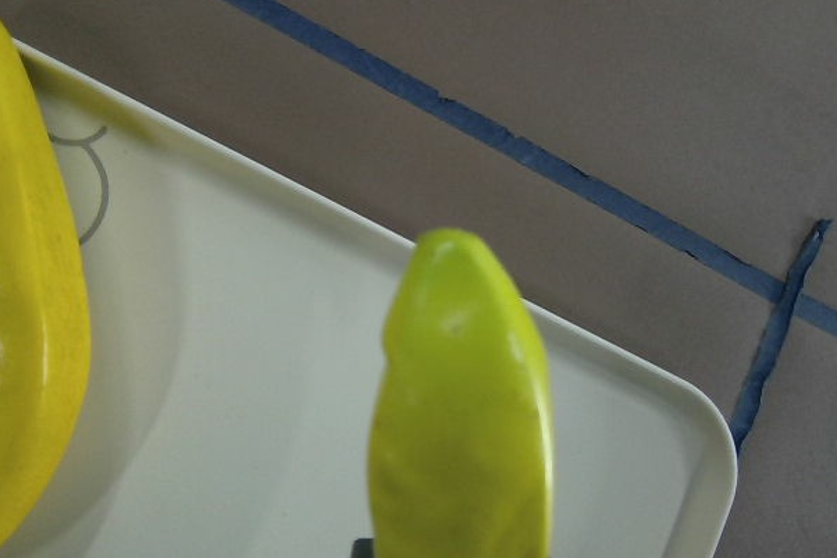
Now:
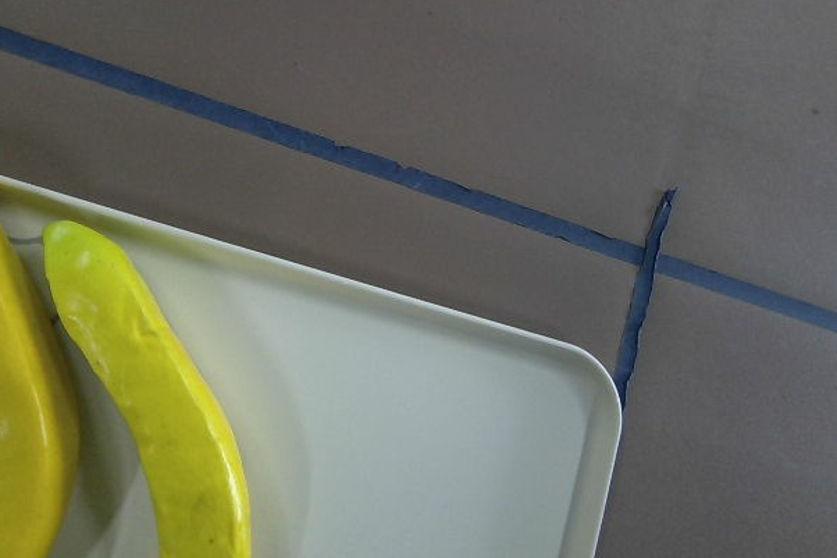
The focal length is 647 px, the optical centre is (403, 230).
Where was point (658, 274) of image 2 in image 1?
[796, 318]
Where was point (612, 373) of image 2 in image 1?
[729, 426]
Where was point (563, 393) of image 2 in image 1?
[665, 439]
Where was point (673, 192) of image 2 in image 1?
[827, 223]
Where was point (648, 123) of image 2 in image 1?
[808, 136]
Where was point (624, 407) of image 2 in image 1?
[739, 469]
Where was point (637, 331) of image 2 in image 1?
[762, 381]
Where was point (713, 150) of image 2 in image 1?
out of view
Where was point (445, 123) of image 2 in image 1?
[571, 93]
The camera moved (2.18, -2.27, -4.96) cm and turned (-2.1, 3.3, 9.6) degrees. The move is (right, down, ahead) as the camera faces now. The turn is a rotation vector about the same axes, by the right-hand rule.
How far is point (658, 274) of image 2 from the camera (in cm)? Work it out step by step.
Same point in image 1: (796, 318)
Lens distortion: small
Corrected for the turn = (796, 318) rotated by (2.1, -3.3, -9.6) degrees = (753, 230)
Disparity in x = 753 − 658 = 95 px
Pixels from centre = 753 − 403 = 350 px
Depth = (focal length × move right − pixels from centre × move ahead) ÷ disparity = (647 × 2.18 − 350 × (-4.96)) ÷ 95 = (1410.46 − (-1736)) ÷ 95 = 3146.46 ÷ 95 = 33.1 cm
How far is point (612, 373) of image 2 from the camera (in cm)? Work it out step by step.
Same point in image 1: (729, 426)
Lens distortion: small
Corrected for the turn = (729, 426) rotated by (2.1, -3.3, -9.6) degrees = (706, 344)
Disparity in x = 706 − 612 = 94 px
Pixels from centre = 706 − 403 = 303 px
Depth = (focal length × move right − pixels from centre × move ahead) ÷ disparity = (647 × 2.18 − 303 × (-4.96)) ÷ 94 = (1410.46 − (-1502.88)) ÷ 94 = 2913.34 ÷ 94 = 31.0 cm
